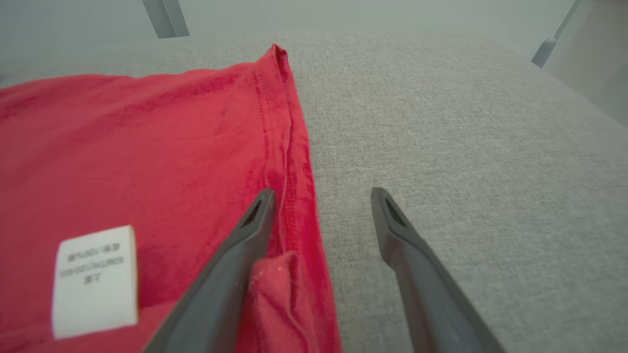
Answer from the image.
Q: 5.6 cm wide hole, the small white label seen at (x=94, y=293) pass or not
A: yes
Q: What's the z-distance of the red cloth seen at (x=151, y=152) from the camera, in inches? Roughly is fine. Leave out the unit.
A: 5
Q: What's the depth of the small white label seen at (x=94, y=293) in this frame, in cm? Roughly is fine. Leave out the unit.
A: 8
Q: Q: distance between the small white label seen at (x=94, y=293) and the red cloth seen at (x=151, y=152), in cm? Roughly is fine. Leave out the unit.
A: 8
